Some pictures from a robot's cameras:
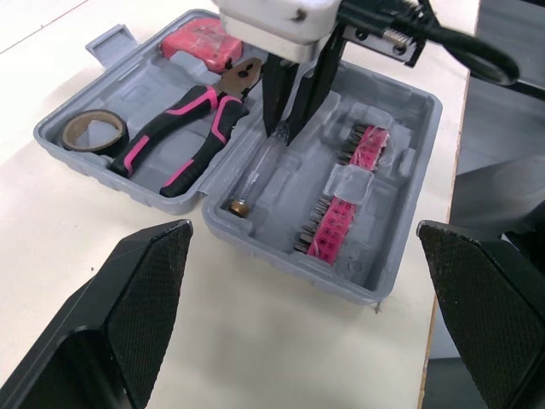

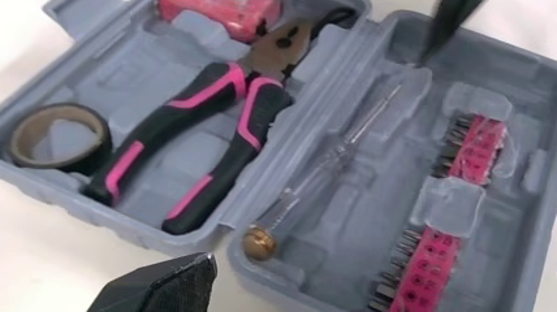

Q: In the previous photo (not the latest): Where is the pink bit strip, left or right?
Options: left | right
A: left
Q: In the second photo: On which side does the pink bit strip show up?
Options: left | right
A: right
